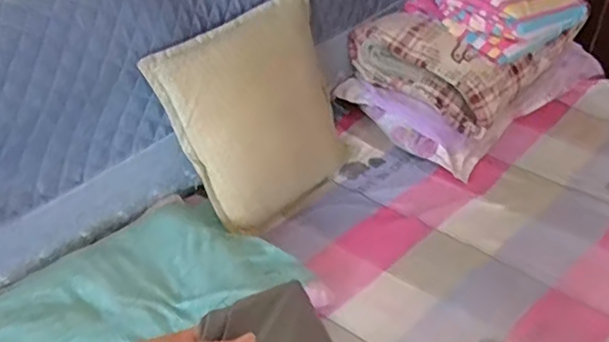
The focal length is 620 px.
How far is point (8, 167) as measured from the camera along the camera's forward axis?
1.004m

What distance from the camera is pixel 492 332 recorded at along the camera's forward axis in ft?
3.584

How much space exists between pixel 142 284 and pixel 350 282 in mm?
393

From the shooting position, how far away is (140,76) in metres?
1.123

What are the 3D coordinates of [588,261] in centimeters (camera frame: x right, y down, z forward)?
(53.4, 17.0, 119.3)

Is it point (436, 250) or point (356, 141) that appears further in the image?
point (356, 141)

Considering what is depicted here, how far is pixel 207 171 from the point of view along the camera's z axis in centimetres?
118.4

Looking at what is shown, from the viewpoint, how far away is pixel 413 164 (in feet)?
4.766

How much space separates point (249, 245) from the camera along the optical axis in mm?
1162

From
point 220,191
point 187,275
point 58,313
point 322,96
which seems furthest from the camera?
point 322,96

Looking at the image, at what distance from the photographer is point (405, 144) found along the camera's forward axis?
1.478 meters

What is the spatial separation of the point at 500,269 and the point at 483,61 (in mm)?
509

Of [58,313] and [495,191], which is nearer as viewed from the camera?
[58,313]

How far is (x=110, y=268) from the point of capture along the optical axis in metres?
1.050

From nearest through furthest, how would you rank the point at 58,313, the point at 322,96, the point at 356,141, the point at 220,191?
1. the point at 58,313
2. the point at 220,191
3. the point at 322,96
4. the point at 356,141

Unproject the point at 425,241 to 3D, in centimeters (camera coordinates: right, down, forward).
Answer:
(24.7, 14.4, 127.6)

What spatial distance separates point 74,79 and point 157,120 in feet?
0.634

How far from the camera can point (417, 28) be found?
1.480 m

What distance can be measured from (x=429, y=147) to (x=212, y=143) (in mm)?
533

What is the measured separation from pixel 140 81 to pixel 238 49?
20.5 cm

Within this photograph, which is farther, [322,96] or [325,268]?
[322,96]

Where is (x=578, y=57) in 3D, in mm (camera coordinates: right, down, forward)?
(729, -302, 1693)

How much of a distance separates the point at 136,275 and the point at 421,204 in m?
0.629
